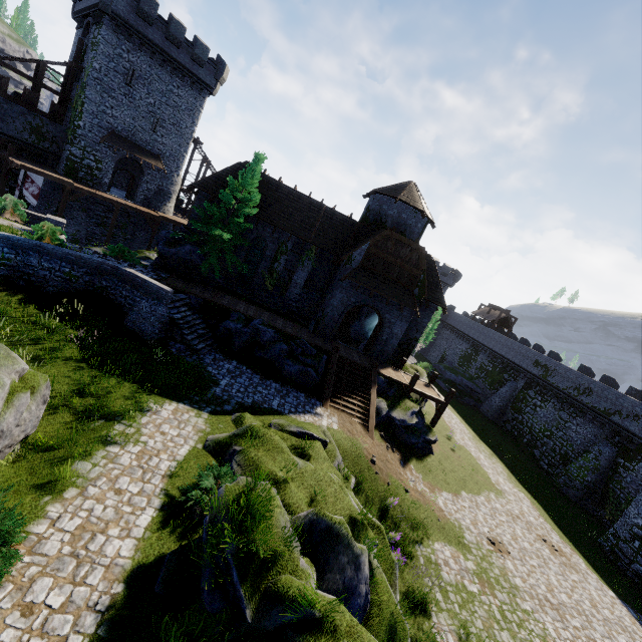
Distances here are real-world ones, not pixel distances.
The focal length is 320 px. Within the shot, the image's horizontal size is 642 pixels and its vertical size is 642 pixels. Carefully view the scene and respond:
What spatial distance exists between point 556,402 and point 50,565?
42761mm

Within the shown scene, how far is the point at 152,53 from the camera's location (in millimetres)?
29859

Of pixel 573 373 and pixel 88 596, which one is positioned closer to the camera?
pixel 88 596

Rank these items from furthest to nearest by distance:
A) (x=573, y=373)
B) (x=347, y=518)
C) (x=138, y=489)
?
(x=573, y=373) > (x=347, y=518) > (x=138, y=489)

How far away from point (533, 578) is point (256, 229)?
26.8m

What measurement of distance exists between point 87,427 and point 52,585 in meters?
4.78

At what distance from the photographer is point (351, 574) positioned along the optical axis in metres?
8.52

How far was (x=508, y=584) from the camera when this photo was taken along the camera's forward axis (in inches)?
582

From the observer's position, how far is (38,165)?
28.8 metres

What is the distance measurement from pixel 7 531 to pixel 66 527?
3.92 ft

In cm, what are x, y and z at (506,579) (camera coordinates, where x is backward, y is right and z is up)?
(-1502, 866, -1209)

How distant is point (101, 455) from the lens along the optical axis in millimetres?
8844

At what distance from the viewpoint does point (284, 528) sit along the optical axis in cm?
711

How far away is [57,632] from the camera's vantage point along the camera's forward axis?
5242 mm

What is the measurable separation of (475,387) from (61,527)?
46.3 m

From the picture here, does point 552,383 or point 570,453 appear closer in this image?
point 570,453

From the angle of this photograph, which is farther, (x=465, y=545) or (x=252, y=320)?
(x=252, y=320)

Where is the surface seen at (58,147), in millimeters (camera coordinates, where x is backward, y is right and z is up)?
(-30125, -24618, 16239)

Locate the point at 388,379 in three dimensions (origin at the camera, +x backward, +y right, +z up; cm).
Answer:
(-2425, 512, -443)

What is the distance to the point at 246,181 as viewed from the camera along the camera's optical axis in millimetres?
21234

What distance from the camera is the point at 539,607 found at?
14.3 meters

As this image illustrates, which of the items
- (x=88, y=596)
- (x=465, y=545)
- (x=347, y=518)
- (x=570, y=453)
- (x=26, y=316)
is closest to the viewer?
(x=88, y=596)

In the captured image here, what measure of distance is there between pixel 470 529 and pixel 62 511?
18.6 meters
